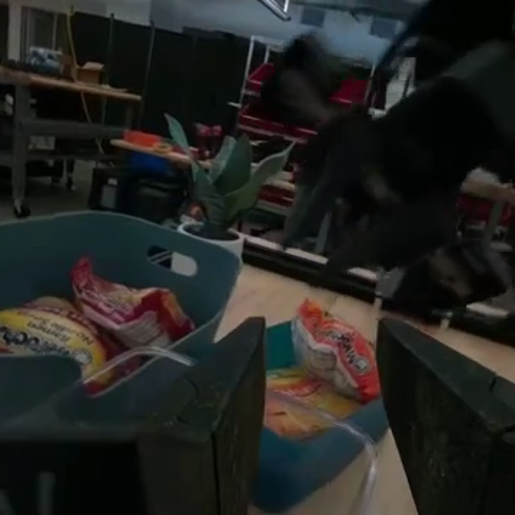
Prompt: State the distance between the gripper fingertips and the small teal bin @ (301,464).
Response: approx. 22.2 cm

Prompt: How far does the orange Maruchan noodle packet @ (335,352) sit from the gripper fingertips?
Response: approx. 28.9 cm

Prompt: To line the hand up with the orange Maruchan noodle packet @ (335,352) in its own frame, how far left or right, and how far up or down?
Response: 3.0 cm to the right; 15.1 cm down

